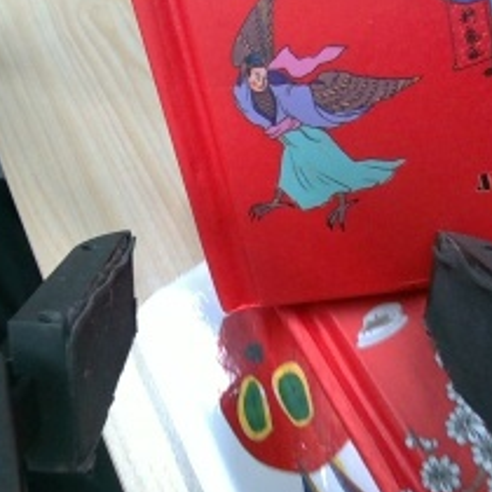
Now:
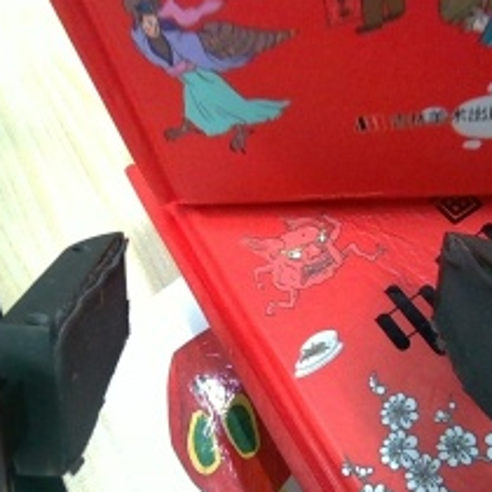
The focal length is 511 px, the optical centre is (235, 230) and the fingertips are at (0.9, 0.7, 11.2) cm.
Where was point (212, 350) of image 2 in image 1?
[264, 317]
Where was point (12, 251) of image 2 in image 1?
[51, 209]
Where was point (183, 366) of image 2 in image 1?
[234, 332]
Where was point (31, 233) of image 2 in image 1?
[72, 195]
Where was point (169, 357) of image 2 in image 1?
[220, 322]
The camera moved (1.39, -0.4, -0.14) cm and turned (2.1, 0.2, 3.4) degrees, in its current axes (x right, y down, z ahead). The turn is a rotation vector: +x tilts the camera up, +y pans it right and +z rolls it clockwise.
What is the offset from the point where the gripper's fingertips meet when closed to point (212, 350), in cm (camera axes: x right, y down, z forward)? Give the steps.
Match in image 1: (264, 317)
Lens distortion: small
Without the rotation = (264, 317) rotated by (-2.1, -0.2, -3.4) degrees = (268, 335)
Parallax in x = 268 − 212 = 56 px
Pixels from centre = 268 − 235 = 33 px
Depth = (focal length × move right − pixels from centre × move ahead) ÷ parallax = (511 × 1.39 − 33 × (-0.14)) ÷ 56 = (710.29 − (-4.62)) ÷ 56 = 714.91 ÷ 56 = 12.8 cm
Right of the camera = (x − centre x) × depth ÷ focal length = (212 − 235) × 12.8 ÷ 511 = -0.6 cm
Down from the camera = (y − centre y) × depth ÷ focal length = (350 − 230) × 12.8 ÷ 511 = 3.0 cm
From the fingertips = (right, down, depth) − fingertips = (-0.6, 3.0, 12.8) − (0.9, 0.7, 11.2) = (-1.5, 2.3, 1.6) cm
Between the fingers? no
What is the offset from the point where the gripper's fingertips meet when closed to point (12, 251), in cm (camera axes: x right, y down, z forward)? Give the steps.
Match in image 1: (51, 209)
Lens distortion: small
Without the rotation = (51, 209) rotated by (-2.1, -0.2, -3.4) degrees = (49, 239)
Parallax in x = 49 − 12 = 37 px
Pixels from centre = 49 − 235 = -186 px
Depth = (focal length × move right − pixels from centre × move ahead) ÷ parallax = (511 × 1.39 − (-186) × (-0.14)) ÷ 37 = (710.29 − 26.04) ÷ 37 = 684.25 ÷ 37 = 18.5 cm
Right of the camera = (x − centre x) × depth ÷ focal length = (12 − 235) × 18.5 ÷ 511 = -8.1 cm
Down from the camera = (y − centre y) × depth ÷ focal length = (251 − 230) × 18.5 ÷ 511 = 0.8 cm
From the fingertips = (right, down, depth) − fingertips = (-8.1, 0.8, 18.5) − (0.9, 0.7, 11.2) = (-9.0, 0.1, 7.3) cm
Between the fingers? no
